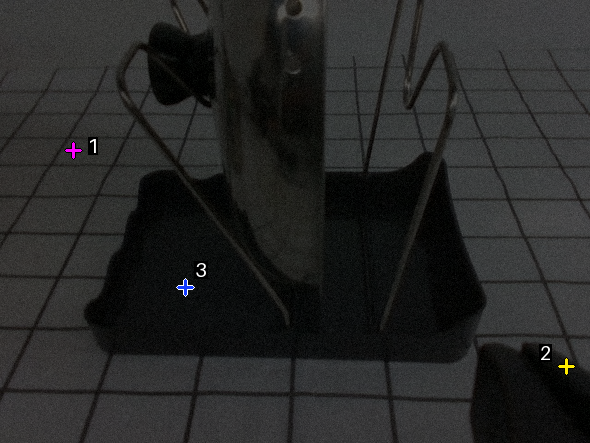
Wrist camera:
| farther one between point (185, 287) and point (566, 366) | Point (185, 287) |
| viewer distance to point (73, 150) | 0.47 meters |
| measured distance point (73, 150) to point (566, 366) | 0.44 meters |
